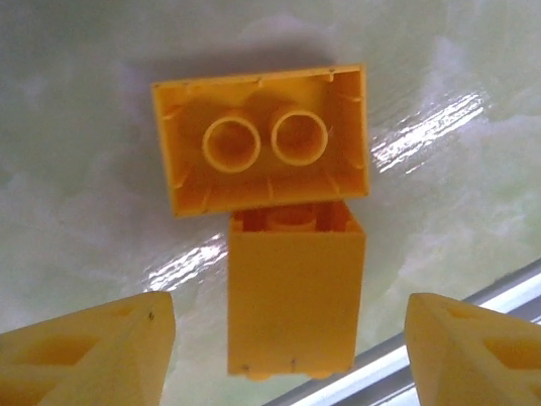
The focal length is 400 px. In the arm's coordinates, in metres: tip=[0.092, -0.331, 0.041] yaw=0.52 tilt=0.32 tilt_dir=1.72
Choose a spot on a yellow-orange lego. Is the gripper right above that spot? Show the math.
Yellow-orange lego: pixel (281, 115)
Spot straight below the gripper: (289, 287)
Gap right in the picture ~ -0.001 m
Gap up in the picture ~ 0.040 m
Picture right, in the arm's axes = (cos(yaw), sin(yaw)) = (cos(0.52), sin(0.52)) = (0.868, 0.497)
Picture up, in the arm's axes = (-sin(yaw), cos(yaw)) = (-0.497, 0.868)
Move = gap right * picture right + gap up * picture up = -0.001 * (0.868, 0.497) + 0.040 * (-0.497, 0.868) = (-0.021, 0.034) m
New position = tip + move = (0.092, -0.331) + (-0.021, 0.034) = (0.071, -0.297) m
Distance to move = sqrt((-0.021)**2 + 0.034**2) = 0.040 m
Lined up (within 0.02 m)? 0.040 >= 0.02, so no
